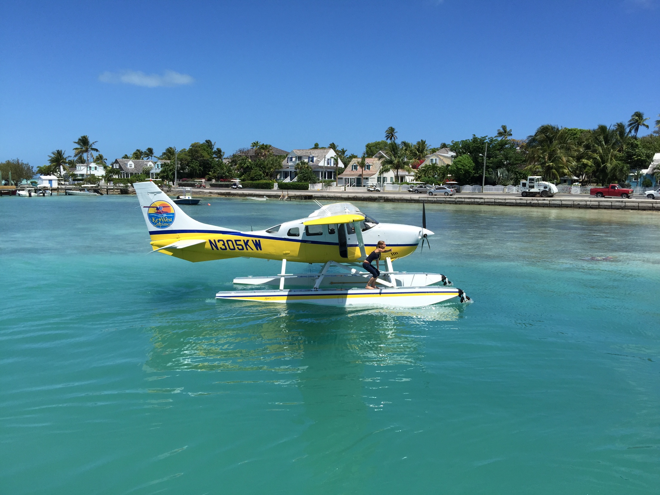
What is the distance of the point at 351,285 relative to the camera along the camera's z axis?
510 inches

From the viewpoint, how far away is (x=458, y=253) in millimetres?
20672

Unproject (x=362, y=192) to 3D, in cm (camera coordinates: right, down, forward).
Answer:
(505, -843, 7038)

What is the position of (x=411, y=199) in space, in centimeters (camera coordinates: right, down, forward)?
(1029, -599, 5741)

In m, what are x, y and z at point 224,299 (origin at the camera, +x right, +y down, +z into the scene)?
(-2.85, 1.40, 12.34)

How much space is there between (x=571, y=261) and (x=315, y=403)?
52.4 feet

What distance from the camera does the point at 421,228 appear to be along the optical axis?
12109 mm

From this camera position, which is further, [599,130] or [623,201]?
[599,130]

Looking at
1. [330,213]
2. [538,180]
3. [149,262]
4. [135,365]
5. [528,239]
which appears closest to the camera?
[135,365]

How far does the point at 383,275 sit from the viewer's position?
40.0 ft

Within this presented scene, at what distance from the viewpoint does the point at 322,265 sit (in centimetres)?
1798

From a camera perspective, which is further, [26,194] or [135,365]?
[26,194]

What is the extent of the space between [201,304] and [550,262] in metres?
14.0

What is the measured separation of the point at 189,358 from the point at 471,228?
85.3 ft

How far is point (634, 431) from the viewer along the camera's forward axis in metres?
6.19

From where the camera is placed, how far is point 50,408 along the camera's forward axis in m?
6.61

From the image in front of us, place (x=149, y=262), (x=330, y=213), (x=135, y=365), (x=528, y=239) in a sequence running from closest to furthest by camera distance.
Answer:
1. (x=135, y=365)
2. (x=330, y=213)
3. (x=149, y=262)
4. (x=528, y=239)

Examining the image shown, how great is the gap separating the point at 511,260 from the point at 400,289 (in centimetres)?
918

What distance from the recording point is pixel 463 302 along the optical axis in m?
12.2

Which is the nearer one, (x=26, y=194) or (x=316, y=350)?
(x=316, y=350)

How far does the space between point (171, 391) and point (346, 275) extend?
6.80 meters

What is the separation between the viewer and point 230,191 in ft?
246

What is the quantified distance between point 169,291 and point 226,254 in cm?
238
